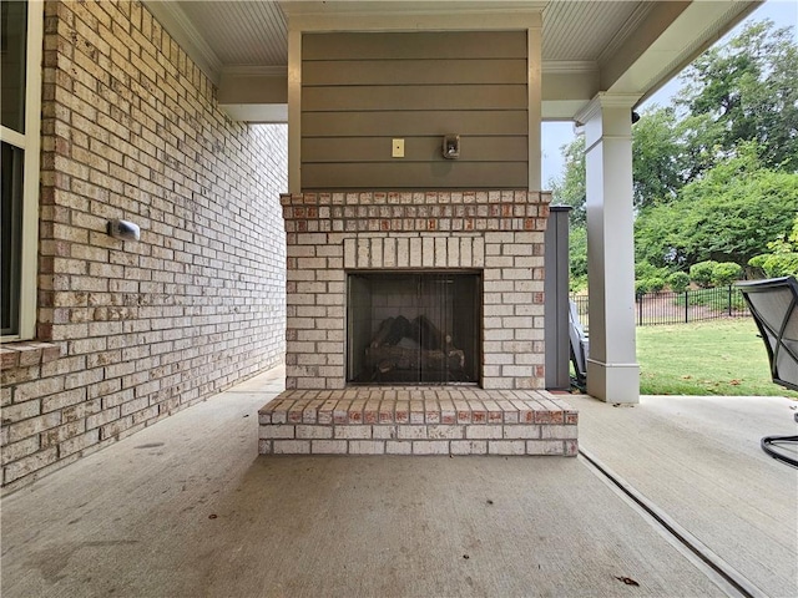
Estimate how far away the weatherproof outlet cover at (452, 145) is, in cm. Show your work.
Opposite edges: (451, 133), (451, 159)
Actual size ≈ 16.4 cm
Apparent size = 159 − 133 = 26 px
Focal length ≈ 360 px
Distance = focal length × actual size / apparent size = 360 × 16.4 / 26 = 227.1 cm
